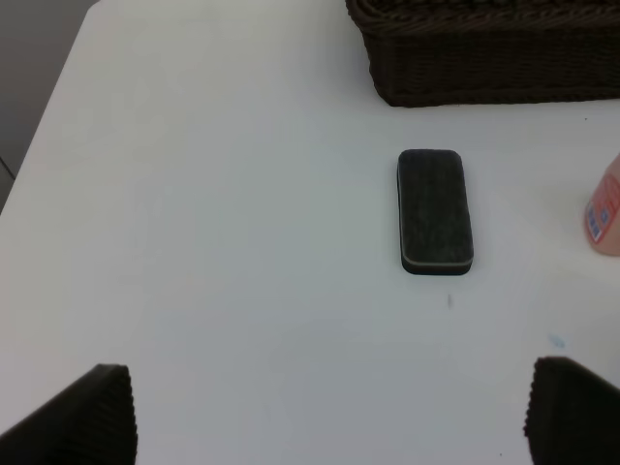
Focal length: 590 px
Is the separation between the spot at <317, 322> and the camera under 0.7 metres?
Yes.
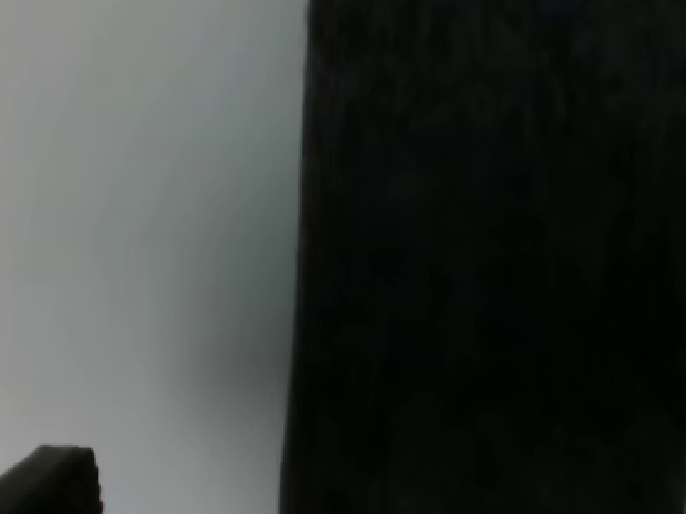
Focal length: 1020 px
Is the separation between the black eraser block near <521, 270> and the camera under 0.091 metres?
No.
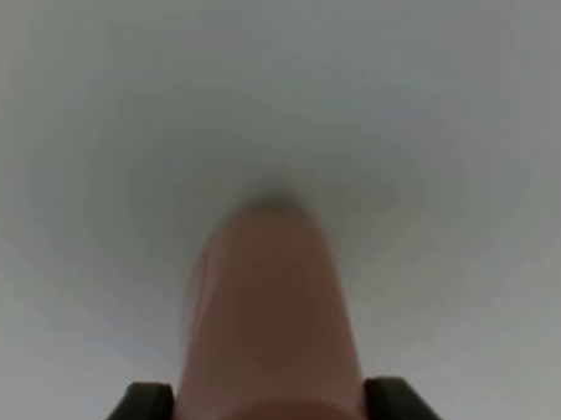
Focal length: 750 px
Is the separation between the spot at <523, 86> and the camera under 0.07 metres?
No.
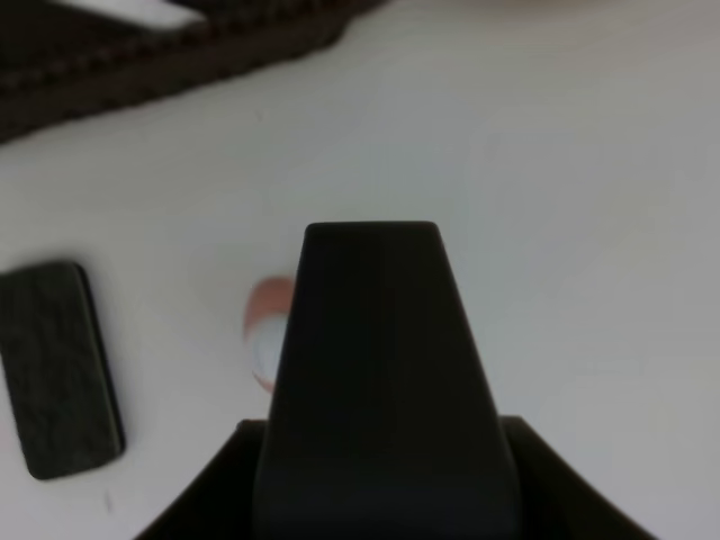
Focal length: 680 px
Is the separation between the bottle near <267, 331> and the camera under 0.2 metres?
No.
